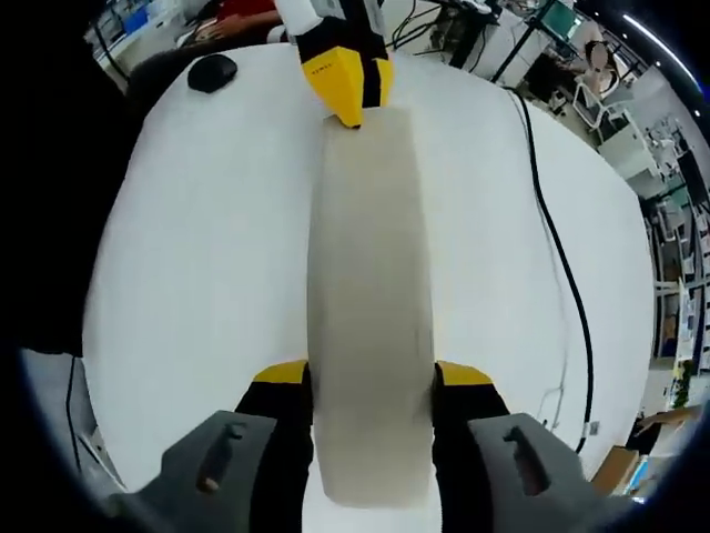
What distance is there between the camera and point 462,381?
0.082 metres

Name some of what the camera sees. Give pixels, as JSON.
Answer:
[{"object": "black computer mouse", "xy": [211, 71]}]

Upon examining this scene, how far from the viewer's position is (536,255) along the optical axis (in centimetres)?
19.6

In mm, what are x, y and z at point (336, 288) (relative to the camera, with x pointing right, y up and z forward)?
(-14, -13, 104)

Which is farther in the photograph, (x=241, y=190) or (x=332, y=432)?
(x=241, y=190)

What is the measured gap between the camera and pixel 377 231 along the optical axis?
108 mm

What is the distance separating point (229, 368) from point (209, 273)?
7.5 cm

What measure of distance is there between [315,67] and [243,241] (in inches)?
5.23

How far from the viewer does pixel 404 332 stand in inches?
3.81

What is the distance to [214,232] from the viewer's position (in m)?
0.162

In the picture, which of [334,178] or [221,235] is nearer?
[334,178]

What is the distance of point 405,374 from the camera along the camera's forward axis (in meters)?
0.092

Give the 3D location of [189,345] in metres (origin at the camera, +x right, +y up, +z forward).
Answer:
(-0.143, -0.069, 0.139)

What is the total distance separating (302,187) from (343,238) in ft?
0.313

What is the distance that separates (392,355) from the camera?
0.095 metres

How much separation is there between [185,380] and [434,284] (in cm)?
22.2

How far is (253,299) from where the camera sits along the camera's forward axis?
0.155 m
